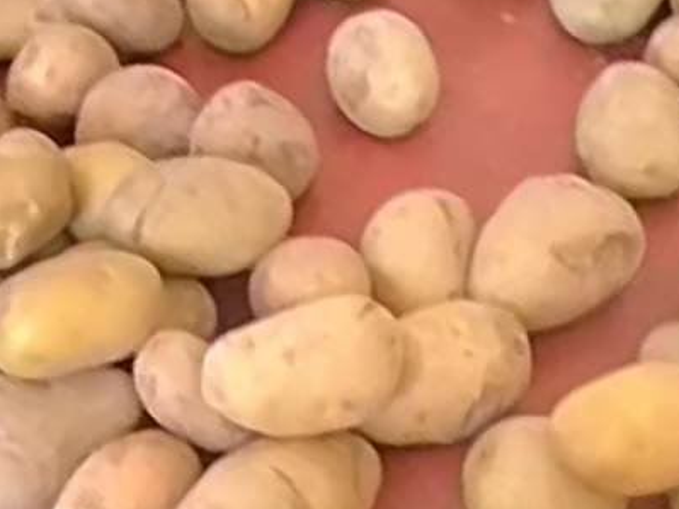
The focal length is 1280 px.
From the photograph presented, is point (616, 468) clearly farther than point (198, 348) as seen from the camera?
No

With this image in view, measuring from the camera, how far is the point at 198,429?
0.494m

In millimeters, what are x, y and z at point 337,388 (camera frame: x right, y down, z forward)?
(-1, 49, 466)

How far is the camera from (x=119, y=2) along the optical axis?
62.0 centimetres

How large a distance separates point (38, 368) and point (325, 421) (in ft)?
0.368

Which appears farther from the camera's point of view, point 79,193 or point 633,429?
point 79,193

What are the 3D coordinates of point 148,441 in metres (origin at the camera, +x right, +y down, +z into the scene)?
(-0.073, 0.072, 0.483)

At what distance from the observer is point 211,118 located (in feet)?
1.863

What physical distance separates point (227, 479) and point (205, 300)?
3.94 inches

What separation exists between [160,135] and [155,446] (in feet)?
0.535

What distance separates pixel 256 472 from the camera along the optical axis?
45.9 cm

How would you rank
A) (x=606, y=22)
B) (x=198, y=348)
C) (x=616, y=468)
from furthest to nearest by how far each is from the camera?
(x=606, y=22), (x=198, y=348), (x=616, y=468)

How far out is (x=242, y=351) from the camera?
46.7 cm

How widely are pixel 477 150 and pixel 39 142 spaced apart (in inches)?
9.05

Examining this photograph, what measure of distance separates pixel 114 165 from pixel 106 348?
0.088m

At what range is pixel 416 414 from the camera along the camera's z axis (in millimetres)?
497

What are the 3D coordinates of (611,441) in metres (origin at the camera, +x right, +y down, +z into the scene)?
(0.094, 0.065, 0.444)

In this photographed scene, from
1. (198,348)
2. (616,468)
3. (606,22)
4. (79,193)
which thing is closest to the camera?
(616,468)

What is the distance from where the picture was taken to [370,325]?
18.58 inches

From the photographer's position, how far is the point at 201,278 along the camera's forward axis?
1.759 ft

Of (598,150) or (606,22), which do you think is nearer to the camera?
(598,150)

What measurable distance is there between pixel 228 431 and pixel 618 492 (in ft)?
0.487

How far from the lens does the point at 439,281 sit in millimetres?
536
